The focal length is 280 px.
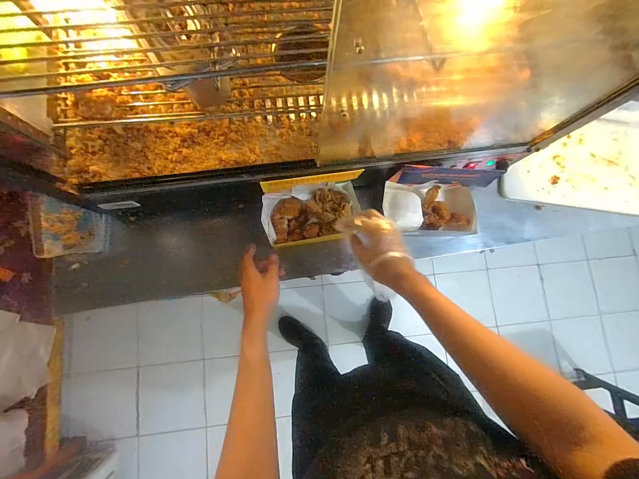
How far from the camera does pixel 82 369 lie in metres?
1.29

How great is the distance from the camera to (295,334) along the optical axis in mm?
1359

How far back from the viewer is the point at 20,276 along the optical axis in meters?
1.13

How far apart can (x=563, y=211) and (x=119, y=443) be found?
1.75 m

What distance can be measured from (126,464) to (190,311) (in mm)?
649

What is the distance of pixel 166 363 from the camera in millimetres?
1337

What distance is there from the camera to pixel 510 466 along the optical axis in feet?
0.95

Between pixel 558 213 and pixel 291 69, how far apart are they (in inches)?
27.22

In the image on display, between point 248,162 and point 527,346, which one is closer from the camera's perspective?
point 248,162

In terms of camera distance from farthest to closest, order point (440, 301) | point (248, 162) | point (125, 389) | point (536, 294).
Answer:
point (536, 294), point (125, 389), point (248, 162), point (440, 301)

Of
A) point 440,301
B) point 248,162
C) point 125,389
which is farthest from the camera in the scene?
point 125,389

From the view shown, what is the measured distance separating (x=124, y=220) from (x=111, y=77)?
27.6 centimetres

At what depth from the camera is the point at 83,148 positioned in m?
0.47

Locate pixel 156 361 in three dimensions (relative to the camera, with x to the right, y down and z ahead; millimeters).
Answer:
(-780, 585, 1330)

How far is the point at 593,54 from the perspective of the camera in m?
0.42

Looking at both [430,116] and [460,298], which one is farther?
[460,298]

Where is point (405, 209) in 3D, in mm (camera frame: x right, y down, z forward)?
(180, -63, 580)

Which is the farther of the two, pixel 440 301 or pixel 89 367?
pixel 89 367

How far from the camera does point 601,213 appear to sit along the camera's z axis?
27.12 inches

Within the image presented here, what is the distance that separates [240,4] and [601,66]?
2.003 ft

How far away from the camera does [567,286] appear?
1460 mm

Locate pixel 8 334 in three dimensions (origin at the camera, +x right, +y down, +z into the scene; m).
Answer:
(-1.243, 0.378, 1.110)

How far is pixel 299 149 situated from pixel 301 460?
584mm
